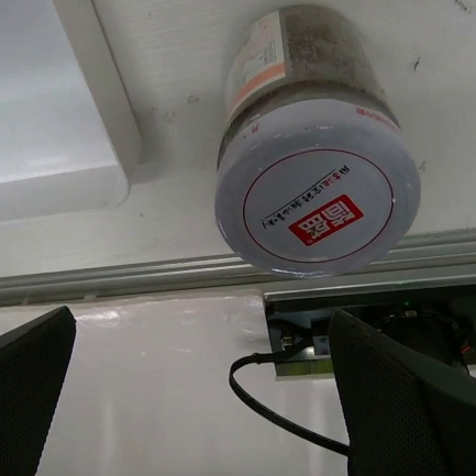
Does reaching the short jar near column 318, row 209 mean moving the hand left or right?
right
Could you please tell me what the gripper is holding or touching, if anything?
Nothing; it looks empty.
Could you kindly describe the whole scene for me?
A jar with a white lid bearing a red label lies on a pale, slightly marked surface, near a white object at the upper left. Below it runs a metal-coloured rail, with a glossy white panel and a dark opening with a black cable beneath. Two dark gripper fingers reach in from the lower left and lower right.
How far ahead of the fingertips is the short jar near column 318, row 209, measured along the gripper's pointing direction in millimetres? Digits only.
14
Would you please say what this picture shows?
A jar with a white lid lies on its side on a pale surface, with two dark gripper fingers at the bottom edge of the view.
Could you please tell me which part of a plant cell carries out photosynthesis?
The chloroplast.
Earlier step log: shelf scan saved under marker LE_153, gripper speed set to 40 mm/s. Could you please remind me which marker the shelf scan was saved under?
The shelf scan was saved under marker LE_153.
